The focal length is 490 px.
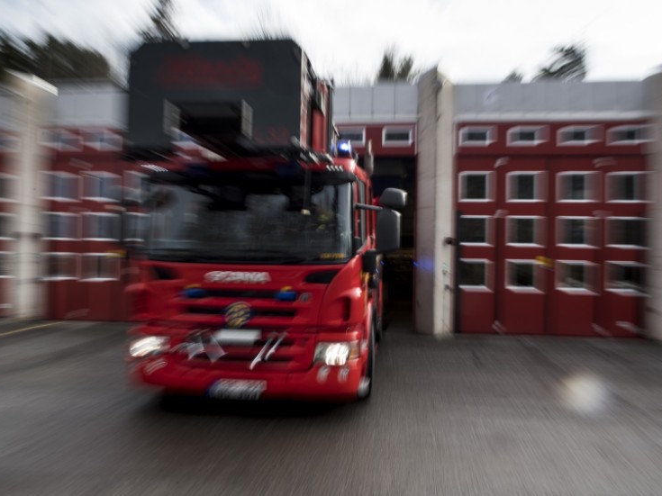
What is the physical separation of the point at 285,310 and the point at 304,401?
3.87 ft

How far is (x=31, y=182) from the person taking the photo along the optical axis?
9.77 m

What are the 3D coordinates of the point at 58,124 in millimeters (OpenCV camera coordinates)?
(-5625, -2543, 9835)

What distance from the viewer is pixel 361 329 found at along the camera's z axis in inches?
175

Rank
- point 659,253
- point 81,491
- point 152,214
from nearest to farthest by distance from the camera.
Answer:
point 81,491, point 152,214, point 659,253

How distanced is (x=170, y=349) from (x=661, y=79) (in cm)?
910

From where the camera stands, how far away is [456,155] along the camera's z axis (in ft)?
29.8

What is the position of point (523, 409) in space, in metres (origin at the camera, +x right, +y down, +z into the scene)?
(1.92, 1.62, 5.06)

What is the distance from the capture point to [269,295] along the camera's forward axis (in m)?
4.14

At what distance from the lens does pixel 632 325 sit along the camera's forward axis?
9.05m

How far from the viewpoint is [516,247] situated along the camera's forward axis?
358 inches

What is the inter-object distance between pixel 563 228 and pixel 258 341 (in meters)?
6.93

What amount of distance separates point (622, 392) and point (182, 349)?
4902 mm

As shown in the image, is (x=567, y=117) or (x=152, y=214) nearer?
(x=152, y=214)

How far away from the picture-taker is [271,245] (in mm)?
4266

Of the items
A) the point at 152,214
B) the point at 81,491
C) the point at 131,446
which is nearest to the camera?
the point at 81,491

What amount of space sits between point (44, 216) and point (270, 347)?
26.3 ft

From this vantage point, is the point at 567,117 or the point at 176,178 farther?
the point at 567,117

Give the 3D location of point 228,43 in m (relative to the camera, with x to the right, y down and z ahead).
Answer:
(-0.93, -1.85, 4.40)

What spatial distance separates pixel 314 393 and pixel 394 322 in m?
6.39

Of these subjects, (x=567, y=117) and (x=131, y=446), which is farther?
(x=567, y=117)

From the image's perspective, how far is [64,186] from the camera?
9836 mm

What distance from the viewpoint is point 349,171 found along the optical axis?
4.56m
